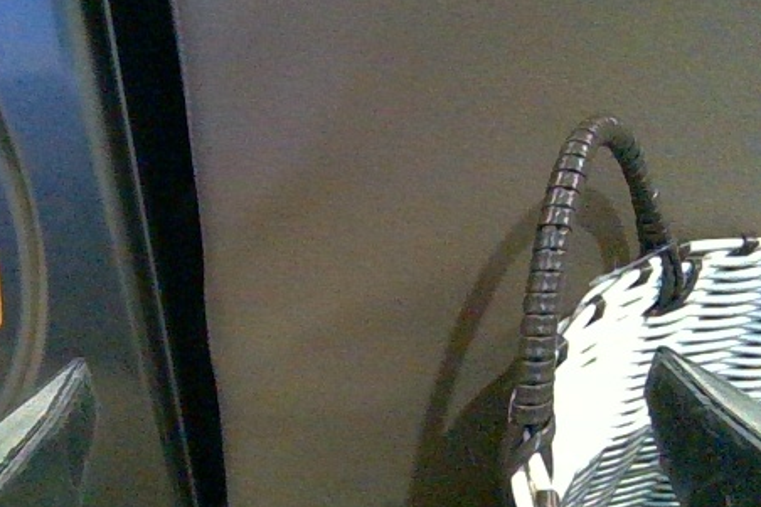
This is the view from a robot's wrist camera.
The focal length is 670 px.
(1) the white woven basket at pixel (721, 297) less than 0.7 metres from the end effector fingertips
Return a boolean.
Solution: true
